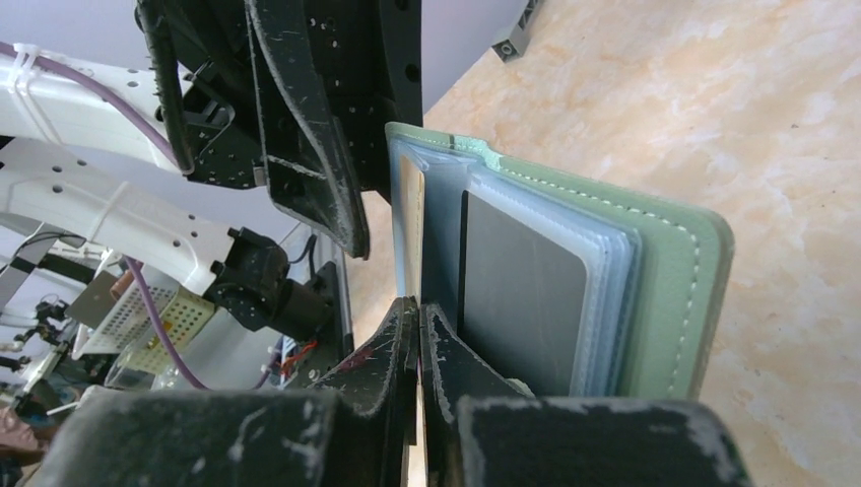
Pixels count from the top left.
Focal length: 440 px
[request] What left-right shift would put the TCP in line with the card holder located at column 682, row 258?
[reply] 47 mm to the right
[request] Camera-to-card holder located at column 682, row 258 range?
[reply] 74 mm
